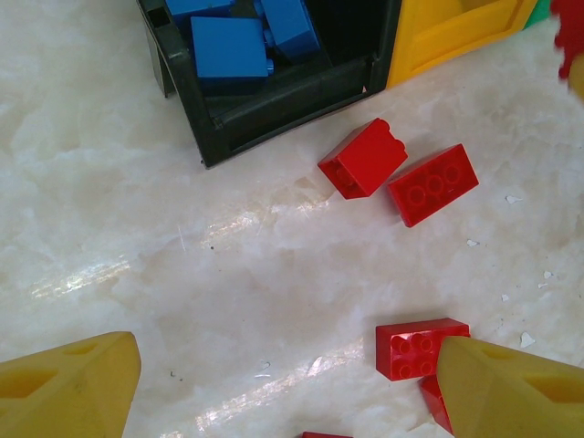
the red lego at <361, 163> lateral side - Right.
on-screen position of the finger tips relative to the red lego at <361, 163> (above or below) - Below.
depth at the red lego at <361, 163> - 8.5in.
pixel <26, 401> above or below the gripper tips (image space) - Below.
